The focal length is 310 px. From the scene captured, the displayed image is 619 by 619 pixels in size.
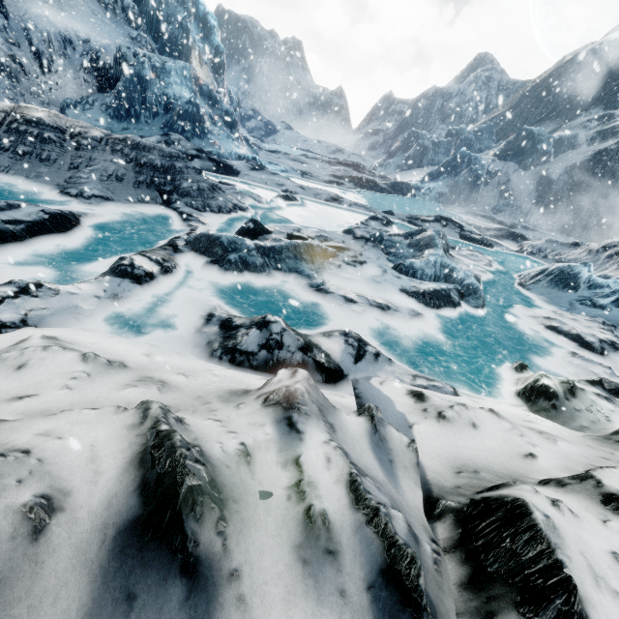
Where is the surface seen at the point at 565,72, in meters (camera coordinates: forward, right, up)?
(46.81, 38.69, 35.91)

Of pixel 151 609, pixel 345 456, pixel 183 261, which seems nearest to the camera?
pixel 151 609

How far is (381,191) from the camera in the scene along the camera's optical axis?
29.5 metres

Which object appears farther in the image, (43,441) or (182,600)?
(43,441)

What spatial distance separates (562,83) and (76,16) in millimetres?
61546

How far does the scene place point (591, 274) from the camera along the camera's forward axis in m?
11.3

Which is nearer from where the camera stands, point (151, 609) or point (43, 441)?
point (151, 609)

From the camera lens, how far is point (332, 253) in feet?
30.5

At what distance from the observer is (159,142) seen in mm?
17109

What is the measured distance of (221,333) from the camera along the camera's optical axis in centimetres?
477

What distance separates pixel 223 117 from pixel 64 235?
2254 cm

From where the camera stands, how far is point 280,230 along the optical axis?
958 centimetres

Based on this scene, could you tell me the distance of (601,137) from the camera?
123 ft

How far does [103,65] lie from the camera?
19.7 meters

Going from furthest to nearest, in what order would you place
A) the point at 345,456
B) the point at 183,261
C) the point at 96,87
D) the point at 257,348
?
1. the point at 96,87
2. the point at 183,261
3. the point at 257,348
4. the point at 345,456

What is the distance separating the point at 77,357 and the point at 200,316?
2150 millimetres

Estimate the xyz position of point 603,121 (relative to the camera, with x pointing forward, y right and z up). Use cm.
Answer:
(3862, 3663, 2348)

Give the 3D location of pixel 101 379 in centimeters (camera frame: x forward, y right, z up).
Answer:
(304, -204, -69)

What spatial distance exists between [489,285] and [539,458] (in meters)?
10.0

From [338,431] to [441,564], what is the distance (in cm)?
118

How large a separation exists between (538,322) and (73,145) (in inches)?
621

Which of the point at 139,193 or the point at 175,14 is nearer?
the point at 139,193

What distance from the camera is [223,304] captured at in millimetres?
5957
